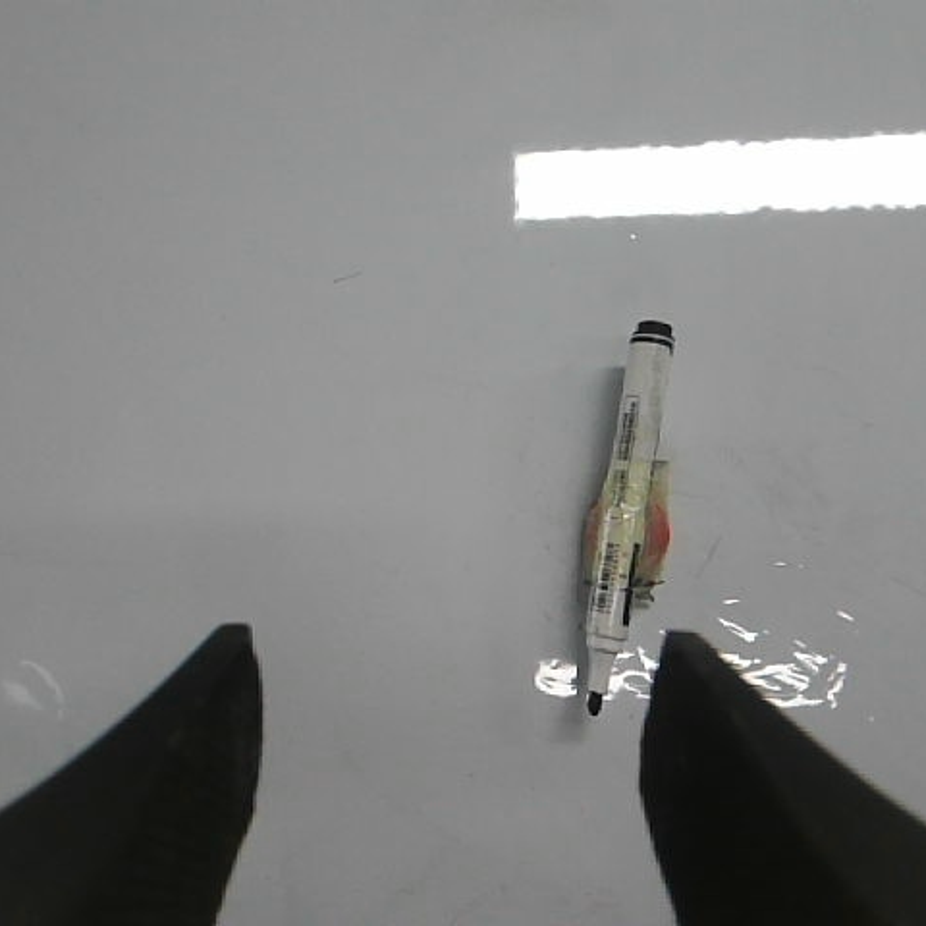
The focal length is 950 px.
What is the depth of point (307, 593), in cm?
34.4
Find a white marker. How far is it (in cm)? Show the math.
Pixel: (631, 498)
Edge pixels: (592, 712), (649, 321)
Size in pixels = sqrt((649 - 592)^2 + (712 - 321)^2) = 395 px
Actual size ≈ 13.6 cm
Distance = focal length * actual size / size in pixels = 950 * 13.6 / 395 = 32.7 cm
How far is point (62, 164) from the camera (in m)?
0.375
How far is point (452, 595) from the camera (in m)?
0.344
